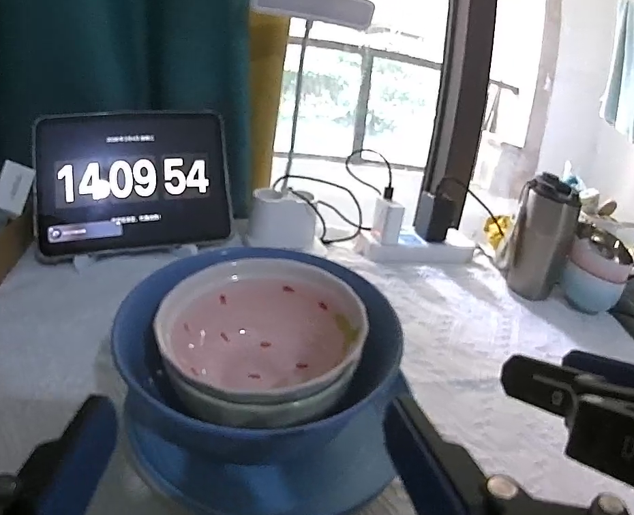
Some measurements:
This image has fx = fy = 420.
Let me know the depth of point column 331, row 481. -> 23.3 centimeters.
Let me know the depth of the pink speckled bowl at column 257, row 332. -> 28.1 centimeters.
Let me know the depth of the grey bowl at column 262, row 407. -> 18.8 centimeters.
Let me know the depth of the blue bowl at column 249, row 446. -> 17.4 centimeters.
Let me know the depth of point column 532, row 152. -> 224.4 centimeters.
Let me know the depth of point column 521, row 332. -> 46.7 centimeters.
